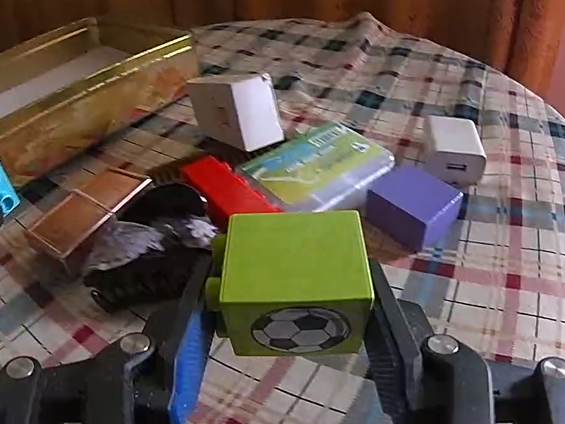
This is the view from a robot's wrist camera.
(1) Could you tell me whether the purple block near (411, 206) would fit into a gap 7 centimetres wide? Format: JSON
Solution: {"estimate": true}
